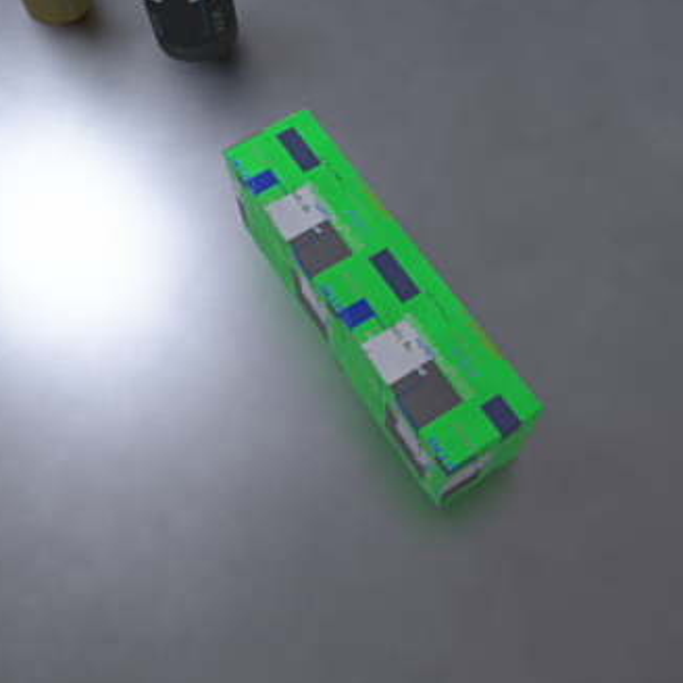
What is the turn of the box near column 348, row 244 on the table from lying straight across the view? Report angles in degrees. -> 58
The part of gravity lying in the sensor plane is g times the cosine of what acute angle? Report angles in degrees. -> 66
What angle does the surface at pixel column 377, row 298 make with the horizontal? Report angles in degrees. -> 0
